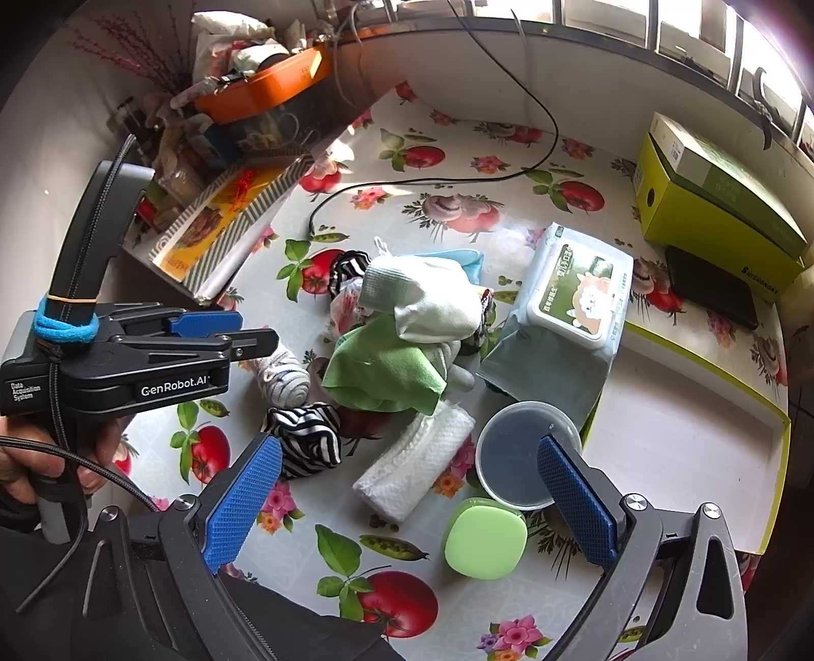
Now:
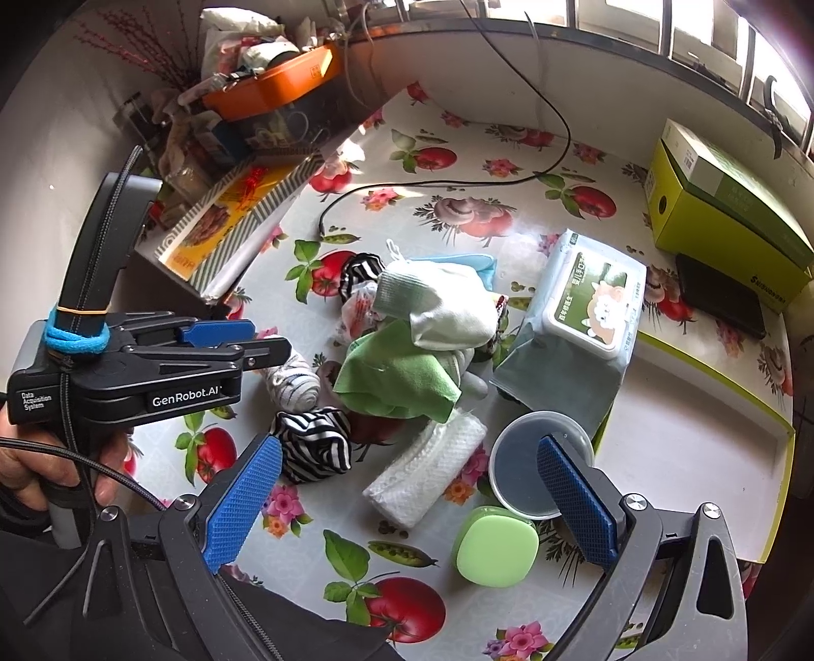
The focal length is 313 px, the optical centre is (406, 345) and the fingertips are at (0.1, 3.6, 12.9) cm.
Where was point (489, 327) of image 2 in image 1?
[473, 319]
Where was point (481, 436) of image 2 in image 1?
[468, 428]
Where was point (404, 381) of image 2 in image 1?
[390, 374]
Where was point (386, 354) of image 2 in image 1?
[372, 348]
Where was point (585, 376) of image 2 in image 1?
[571, 366]
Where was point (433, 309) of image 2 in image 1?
[416, 302]
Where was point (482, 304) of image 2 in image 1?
[465, 296]
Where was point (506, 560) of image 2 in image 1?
[496, 552]
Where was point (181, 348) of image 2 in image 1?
[170, 338]
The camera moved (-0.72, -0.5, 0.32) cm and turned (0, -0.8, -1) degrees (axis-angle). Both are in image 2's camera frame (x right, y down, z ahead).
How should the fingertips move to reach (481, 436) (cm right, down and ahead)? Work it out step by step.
Match in image 1: (468, 428)
Lens distortion: too large to triangulate
Depth by eye ≈ 22.7 cm
Right of the camera ≈ 5.7 cm
Down from the camera ≈ 6.9 cm
From the fingertips = (right, down, depth) - fingertips = (5.7, 6.9, 22.7) - (0.1, 3.6, 12.9) = (5.6, 3.3, 9.8) cm
Between the fingers? no
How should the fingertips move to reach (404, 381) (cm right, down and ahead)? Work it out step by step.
Match in image 1: (390, 374)
Lens distortion: small
With the camera's turn undone = (390, 374) rotated by (0, 0.8, 1) degrees = (394, 374)
Parallax in x = 394 - 404 = -10 px
Pixels from centre = 394 - 406 = -12 px
Depth = (focal length × move right - pixels from centre × move ahead) / parallax = (313 × (-0.72) - (-12) × 0.32) / (-10) = (-225.36 - (-3.84)) / (-10) = -221.52 / (-10) = 22.2 cm
Right of the camera = (x - centre x) × depth / focal length = (404 - 406) × 22.2 / 313 = -0.1 cm
Down from the camera = (y - centre y) × depth / focal length = (381 - 345) × 22.2 / 313 = 2.6 cm
From the fingertips = (right, down, depth) - fingertips = (-0.1, 2.6, 22.2) - (0.1, 3.6, 12.9) = (-0.2, -1.0, 9.3) cm
Between the fingers? no
